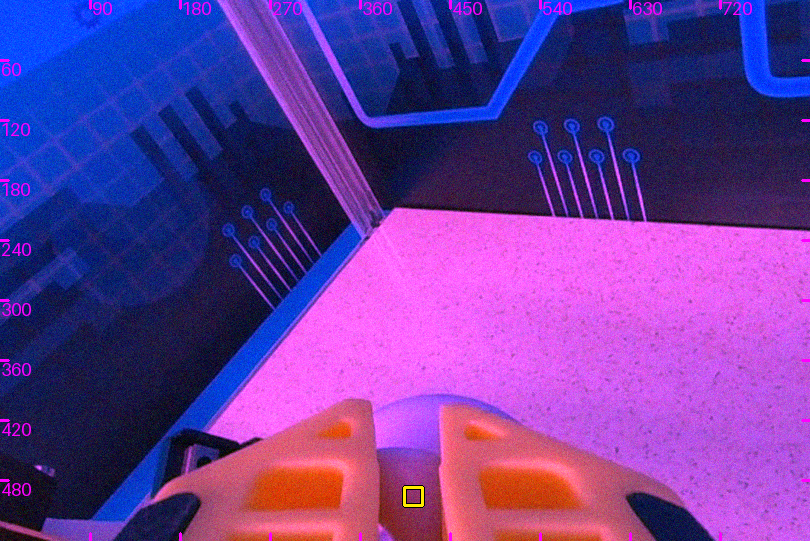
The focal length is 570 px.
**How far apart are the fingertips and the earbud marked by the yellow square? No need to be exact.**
1 centimeter

